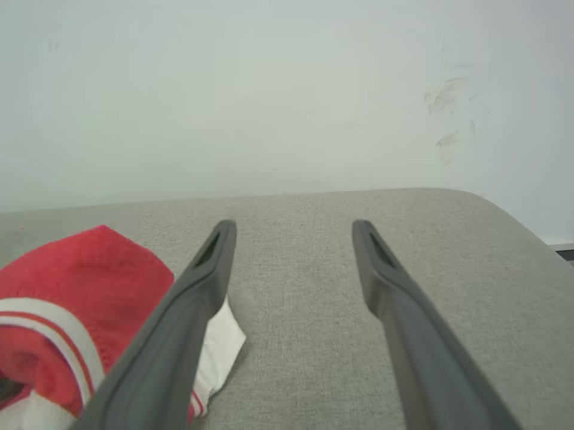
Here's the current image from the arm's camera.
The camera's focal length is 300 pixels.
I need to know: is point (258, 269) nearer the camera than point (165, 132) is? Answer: Yes.
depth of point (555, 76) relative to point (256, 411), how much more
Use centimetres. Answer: Approx. 35.5 centimetres.
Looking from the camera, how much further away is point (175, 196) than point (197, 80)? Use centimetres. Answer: Approx. 12.0 centimetres.
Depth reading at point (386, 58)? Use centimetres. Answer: Approx. 53.6 centimetres.
